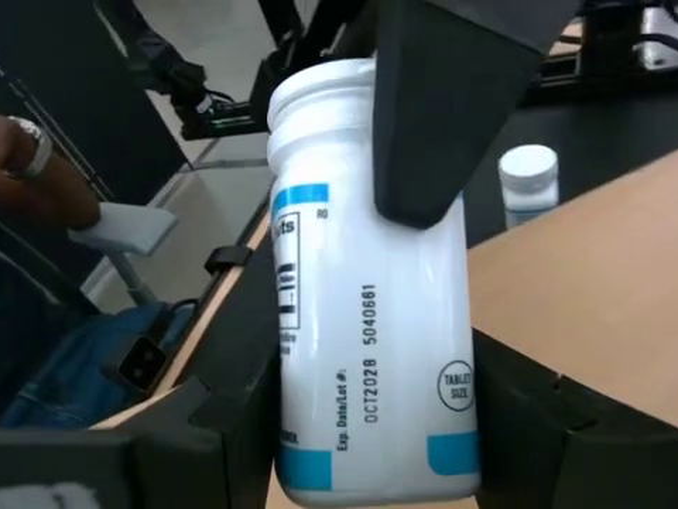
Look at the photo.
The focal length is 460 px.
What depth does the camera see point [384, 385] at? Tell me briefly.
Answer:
About 8.0 cm.
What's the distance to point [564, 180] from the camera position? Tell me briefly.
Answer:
Its depth is about 44.0 cm.
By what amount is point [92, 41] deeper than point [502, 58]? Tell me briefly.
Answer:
200.3 cm.
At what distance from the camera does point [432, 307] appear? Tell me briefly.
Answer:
Estimated at 8.4 cm.
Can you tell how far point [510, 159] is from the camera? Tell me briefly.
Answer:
Somewhere near 35.2 cm.
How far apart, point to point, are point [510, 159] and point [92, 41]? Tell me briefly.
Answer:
About 236.5 cm apart.
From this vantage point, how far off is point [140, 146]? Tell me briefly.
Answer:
The camera is 239.3 cm from point [140, 146].
